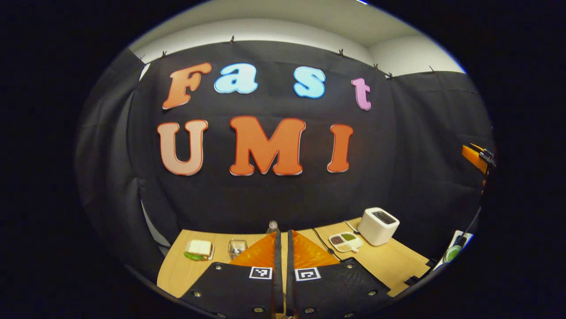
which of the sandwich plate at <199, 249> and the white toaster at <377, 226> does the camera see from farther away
The farther one is the white toaster.
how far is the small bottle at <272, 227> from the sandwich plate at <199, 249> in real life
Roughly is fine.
The distance is about 338 mm.
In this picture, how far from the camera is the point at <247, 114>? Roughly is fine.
About 532 mm.
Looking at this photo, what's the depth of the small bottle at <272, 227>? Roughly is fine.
Depth: 472 mm.
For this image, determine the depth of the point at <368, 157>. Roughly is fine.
The point at <368, 157> sits about 814 mm away.
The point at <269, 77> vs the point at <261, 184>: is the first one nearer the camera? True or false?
True
